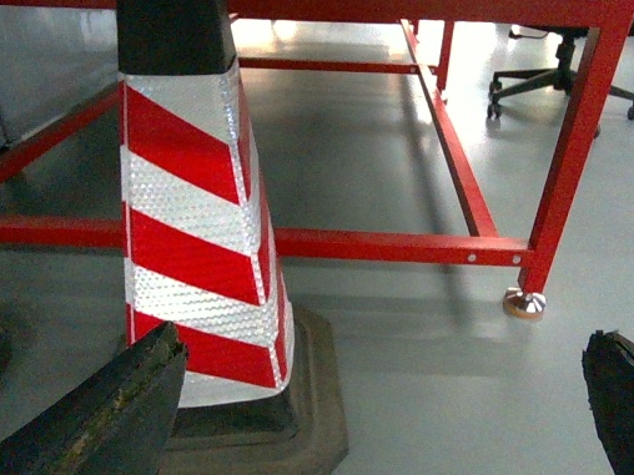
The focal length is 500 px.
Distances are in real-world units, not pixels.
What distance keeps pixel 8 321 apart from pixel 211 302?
21.73 inches

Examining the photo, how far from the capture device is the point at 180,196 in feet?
1.731

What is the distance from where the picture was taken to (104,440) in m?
0.075

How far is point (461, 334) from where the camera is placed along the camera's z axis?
89.9 centimetres

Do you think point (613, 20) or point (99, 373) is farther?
point (613, 20)

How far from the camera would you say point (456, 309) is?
0.953 metres

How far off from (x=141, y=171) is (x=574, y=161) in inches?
24.79

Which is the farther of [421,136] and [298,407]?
[421,136]

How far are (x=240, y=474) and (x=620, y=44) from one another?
2.498 feet

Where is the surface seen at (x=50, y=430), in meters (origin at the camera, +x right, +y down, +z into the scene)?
(-0.036, 0.026, 0.070)

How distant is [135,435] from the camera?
0.274 ft

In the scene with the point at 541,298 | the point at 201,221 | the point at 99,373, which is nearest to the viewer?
the point at 99,373

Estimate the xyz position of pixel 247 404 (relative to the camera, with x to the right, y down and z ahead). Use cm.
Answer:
(-9.0, 21.8, 66.0)

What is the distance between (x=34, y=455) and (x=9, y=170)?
51.93 inches

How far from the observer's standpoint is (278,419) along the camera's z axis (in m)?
0.677

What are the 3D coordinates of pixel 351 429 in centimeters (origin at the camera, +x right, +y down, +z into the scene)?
(5.1, 28.3, 73.7)

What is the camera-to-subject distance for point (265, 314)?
604 mm

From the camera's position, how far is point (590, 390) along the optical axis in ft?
0.316

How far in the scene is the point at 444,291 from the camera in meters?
1.001

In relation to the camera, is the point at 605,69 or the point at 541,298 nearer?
the point at 605,69

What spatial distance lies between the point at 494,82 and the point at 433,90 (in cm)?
62.1

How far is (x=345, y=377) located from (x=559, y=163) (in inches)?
19.13

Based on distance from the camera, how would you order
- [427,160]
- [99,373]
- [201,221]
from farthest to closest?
1. [427,160]
2. [201,221]
3. [99,373]
